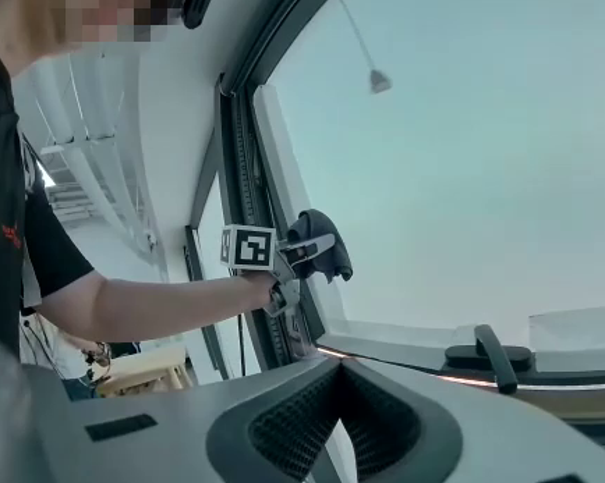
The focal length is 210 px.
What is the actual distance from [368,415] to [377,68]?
1.486 feet

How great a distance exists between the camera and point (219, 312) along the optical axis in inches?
12.91

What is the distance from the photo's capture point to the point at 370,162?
13.58 inches

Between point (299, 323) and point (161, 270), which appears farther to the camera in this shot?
point (161, 270)

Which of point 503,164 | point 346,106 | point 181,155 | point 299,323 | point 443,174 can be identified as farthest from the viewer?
point 181,155

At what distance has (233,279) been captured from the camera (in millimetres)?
349

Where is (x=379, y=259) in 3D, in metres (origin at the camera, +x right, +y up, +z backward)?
(0.137, -0.031, -0.356)

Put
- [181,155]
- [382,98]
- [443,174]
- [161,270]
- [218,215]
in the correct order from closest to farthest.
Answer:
[443,174] → [382,98] → [181,155] → [218,215] → [161,270]

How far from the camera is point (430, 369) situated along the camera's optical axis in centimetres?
24.2

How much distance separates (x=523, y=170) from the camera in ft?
0.52

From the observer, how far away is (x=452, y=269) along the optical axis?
0.25 meters

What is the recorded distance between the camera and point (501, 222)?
0.615ft

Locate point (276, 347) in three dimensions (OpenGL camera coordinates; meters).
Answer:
(-0.069, -0.253, -0.478)

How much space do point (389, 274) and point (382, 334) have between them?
0.13 metres

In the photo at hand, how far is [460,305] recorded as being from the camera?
23.8cm

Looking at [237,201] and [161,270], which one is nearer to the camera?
[237,201]

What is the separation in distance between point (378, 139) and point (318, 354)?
1.626ft

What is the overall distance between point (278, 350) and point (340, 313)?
17.8 centimetres

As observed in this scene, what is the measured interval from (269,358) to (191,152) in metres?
1.00

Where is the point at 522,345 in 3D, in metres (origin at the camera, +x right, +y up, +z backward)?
(0.281, -0.136, -0.162)

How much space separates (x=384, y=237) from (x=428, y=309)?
0.471 feet

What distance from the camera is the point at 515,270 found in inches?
6.90

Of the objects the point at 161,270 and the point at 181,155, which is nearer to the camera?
the point at 181,155
